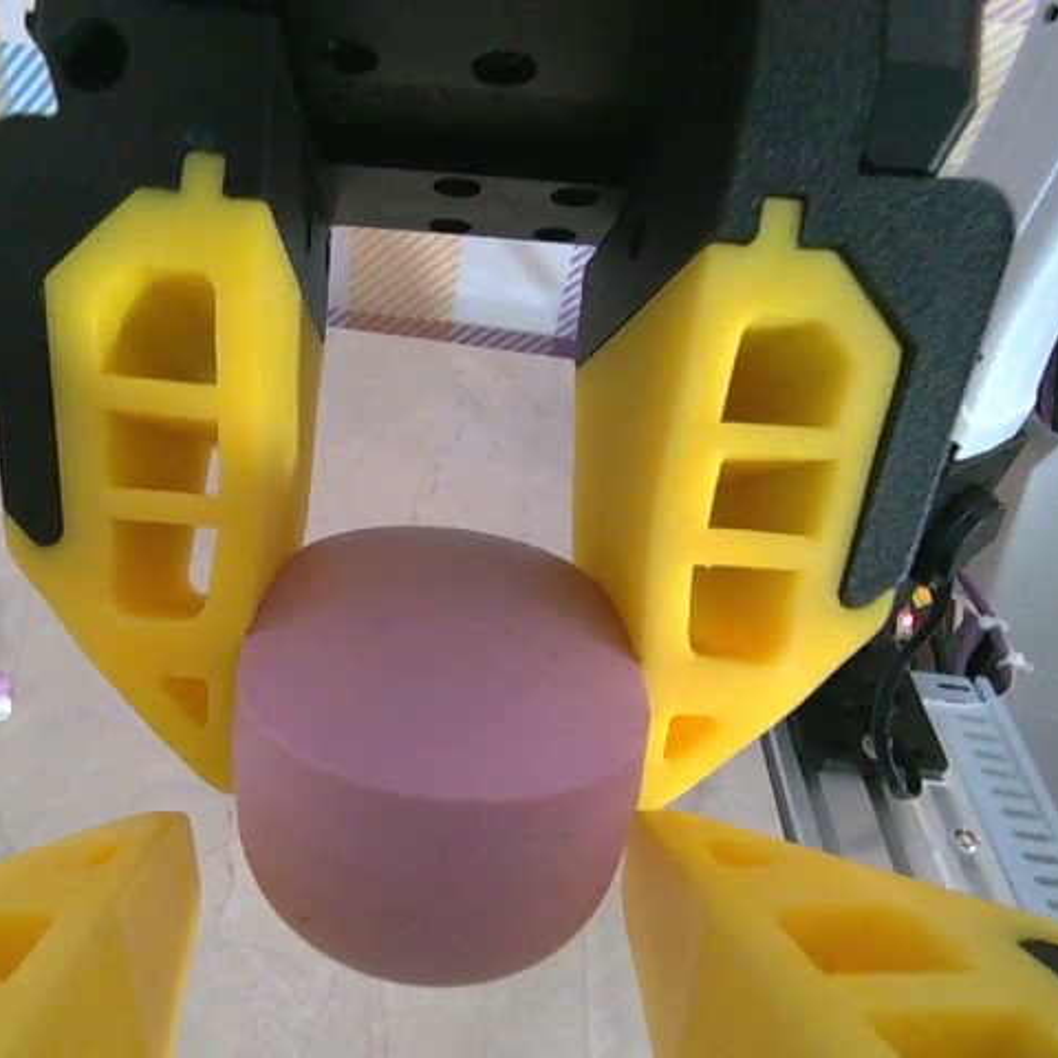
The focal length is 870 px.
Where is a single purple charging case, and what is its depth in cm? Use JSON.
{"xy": [439, 838], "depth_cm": 6.8}
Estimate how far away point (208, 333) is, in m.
0.084
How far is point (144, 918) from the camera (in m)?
0.077
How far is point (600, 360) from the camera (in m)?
0.104
